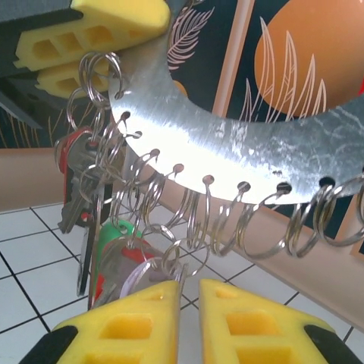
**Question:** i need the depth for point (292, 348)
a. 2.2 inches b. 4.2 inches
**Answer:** a

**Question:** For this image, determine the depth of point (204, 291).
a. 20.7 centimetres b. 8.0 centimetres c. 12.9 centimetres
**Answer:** b

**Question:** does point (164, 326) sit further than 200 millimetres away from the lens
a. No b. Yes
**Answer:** a

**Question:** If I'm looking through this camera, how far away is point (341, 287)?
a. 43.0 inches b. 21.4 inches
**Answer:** b

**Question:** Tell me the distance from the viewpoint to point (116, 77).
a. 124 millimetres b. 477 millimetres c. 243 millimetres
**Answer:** a

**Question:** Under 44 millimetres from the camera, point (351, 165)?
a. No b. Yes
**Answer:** a

